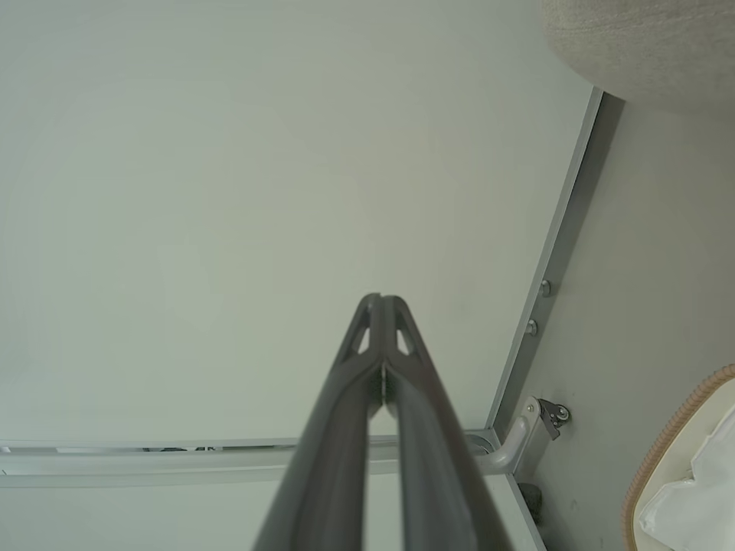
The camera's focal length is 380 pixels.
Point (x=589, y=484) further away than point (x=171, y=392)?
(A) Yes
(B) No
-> B
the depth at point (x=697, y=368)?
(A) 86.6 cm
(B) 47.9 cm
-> B
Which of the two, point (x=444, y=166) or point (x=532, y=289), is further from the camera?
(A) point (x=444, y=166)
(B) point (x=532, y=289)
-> B
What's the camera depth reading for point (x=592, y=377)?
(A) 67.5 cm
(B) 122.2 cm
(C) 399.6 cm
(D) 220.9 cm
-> A
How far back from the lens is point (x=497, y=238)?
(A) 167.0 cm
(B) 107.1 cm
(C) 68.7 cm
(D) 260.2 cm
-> C
